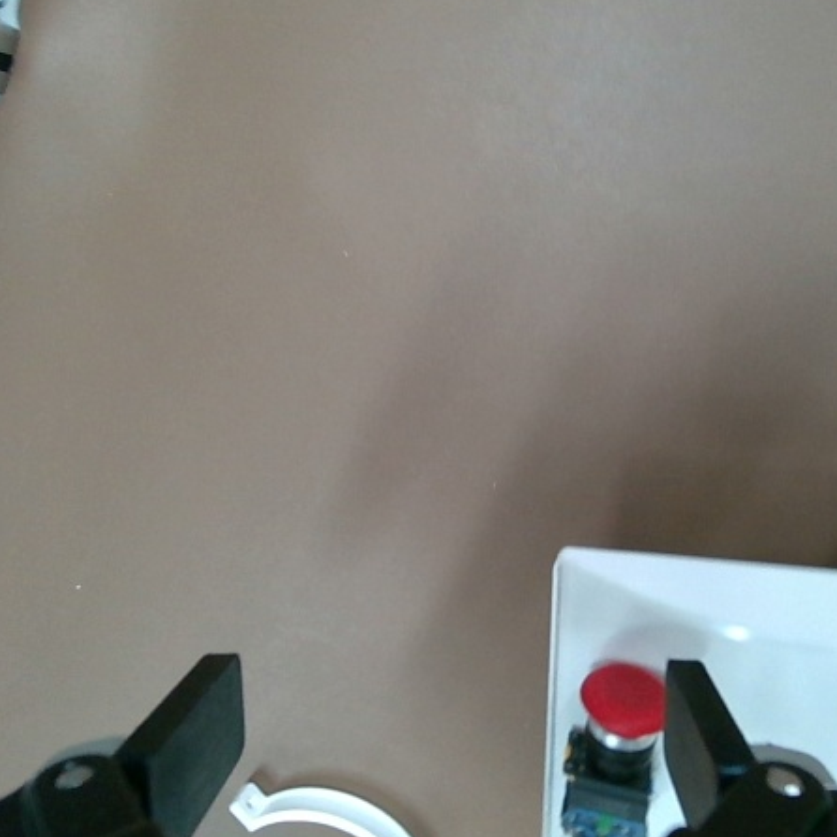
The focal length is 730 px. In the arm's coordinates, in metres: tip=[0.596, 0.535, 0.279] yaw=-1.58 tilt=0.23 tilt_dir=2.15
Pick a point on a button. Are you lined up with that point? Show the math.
Button: at (618, 742)
Spot straight below the gripper: (575, 400)
Error right in the image: about 0.034 m
Error up in the image: about -0.102 m
Image right, in the arm's axes = (cos(yaw), sin(yaw)) = (cos(-1.58), sin(-1.58)) = (-0.009, -1.000)
Image up, in the arm's axes = (-sin(yaw), cos(yaw)) = (1.000, -0.009)
Move = error right * image right + error up * image up = 0.034 * (-0.009, -1.000) + (-0.102) * (1.000, -0.009) = (-0.102, -0.033) m
Goal = tip + move = (0.596, 0.535) + (-0.102, -0.033) = (0.494, 0.502) m
Distance to move = sqrt((-0.102)^2 + (-0.033)^2) = 0.107 m
Lined up (within 0.02 m)? 0.107 >= 0.02, so no
